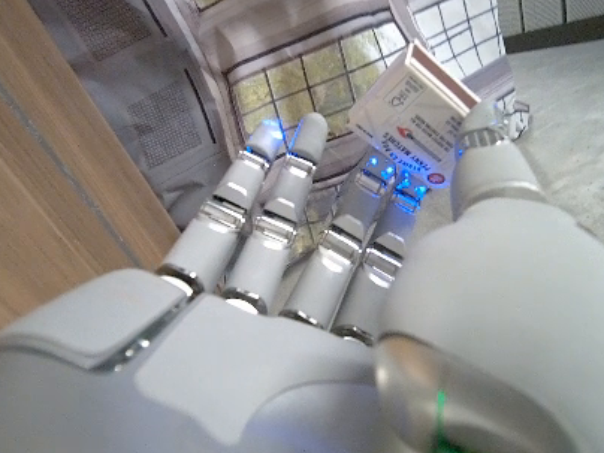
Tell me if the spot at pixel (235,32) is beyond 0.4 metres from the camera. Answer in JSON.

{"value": true}

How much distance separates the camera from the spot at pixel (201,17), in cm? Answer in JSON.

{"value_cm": 58.0}

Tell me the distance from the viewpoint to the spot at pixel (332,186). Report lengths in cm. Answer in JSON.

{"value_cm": 69.5}

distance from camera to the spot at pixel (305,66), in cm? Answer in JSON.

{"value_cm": 60.0}

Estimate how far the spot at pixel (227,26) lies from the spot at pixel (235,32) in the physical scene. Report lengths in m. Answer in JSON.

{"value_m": 0.015}

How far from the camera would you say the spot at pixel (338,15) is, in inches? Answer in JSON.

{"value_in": 21.9}

